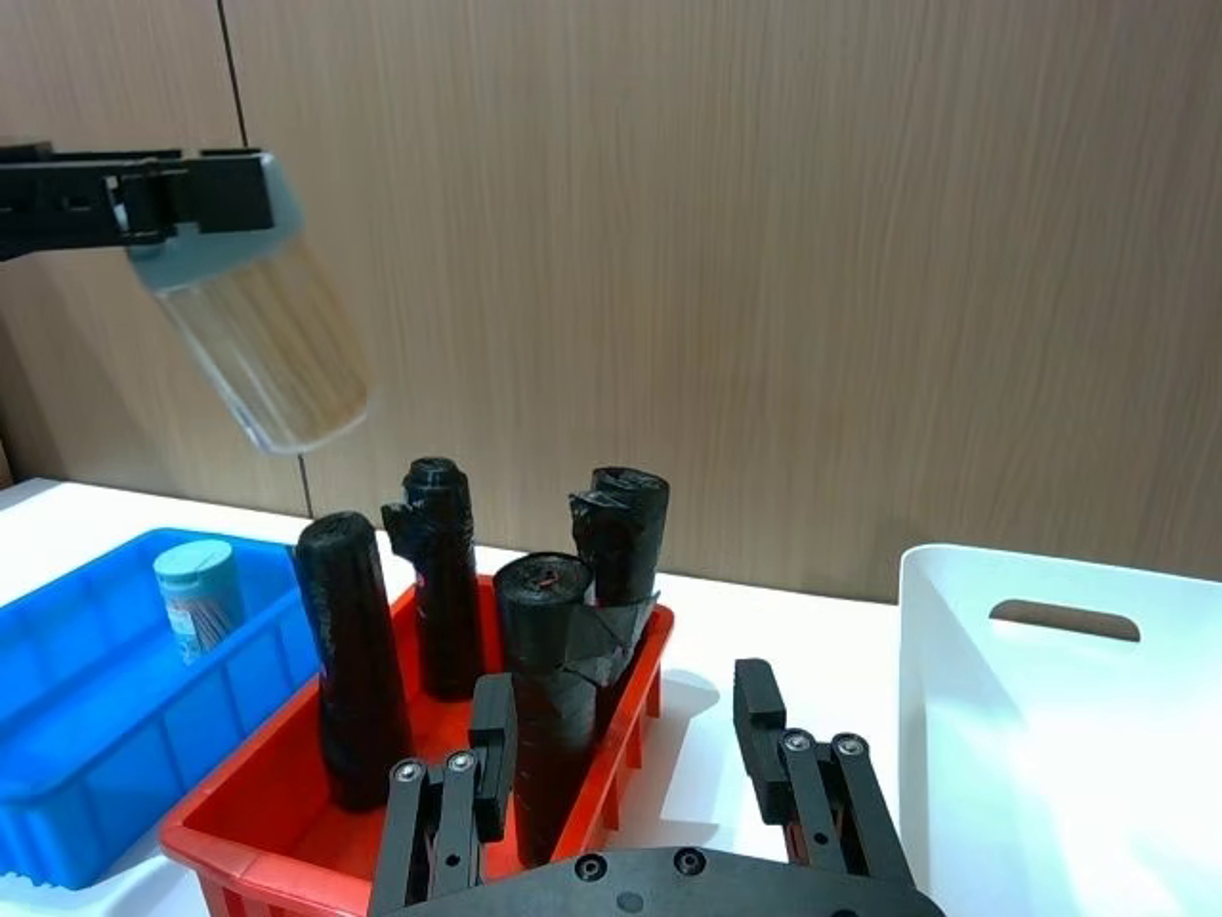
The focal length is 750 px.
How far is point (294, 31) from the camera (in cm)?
58.1
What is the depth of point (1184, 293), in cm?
46.0
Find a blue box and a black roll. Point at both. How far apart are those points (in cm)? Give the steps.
Blue box: at (117, 740), depth ≈ 36.9 cm
Black roll: at (363, 725), depth ≈ 38.7 cm
Difference across the image ≈ 11.7 cm
Depth difference = 38.7 − 36.9 = 1.8 cm
Distance = √(difference across the image² + depth difference²) = √(11.7² + 1.8²) = 11.8 cm
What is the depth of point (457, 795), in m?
0.130
